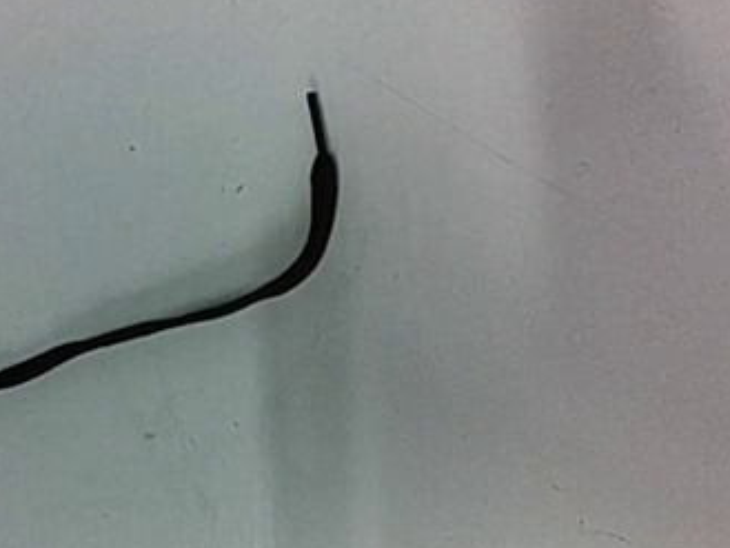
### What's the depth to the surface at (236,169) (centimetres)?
22.0 centimetres.

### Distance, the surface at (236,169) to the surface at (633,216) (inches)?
4.4 inches.

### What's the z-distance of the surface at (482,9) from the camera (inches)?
8.0 inches.

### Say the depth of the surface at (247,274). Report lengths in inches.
8.5 inches.

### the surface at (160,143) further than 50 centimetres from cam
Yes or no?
No.

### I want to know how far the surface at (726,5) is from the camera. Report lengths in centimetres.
18.4 centimetres.

